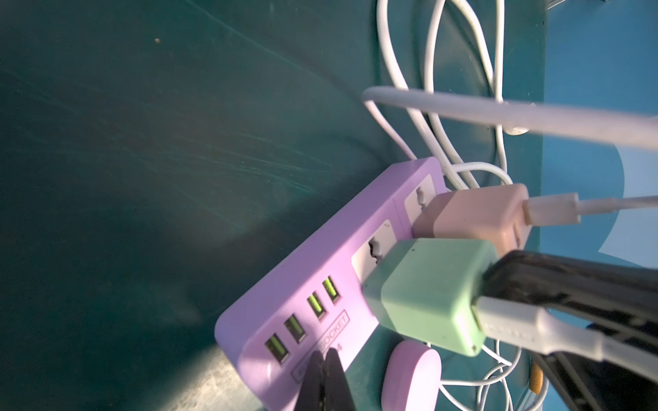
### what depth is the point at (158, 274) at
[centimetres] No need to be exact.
approx. 9 cm

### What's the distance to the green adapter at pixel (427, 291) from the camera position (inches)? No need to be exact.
approx. 4 in

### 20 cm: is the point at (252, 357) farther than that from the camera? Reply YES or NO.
NO

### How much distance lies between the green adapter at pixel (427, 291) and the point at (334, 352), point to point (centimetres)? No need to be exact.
approx. 4 cm

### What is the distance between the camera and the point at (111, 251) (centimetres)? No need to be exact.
approx. 8 cm

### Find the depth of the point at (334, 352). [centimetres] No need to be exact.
approx. 9 cm

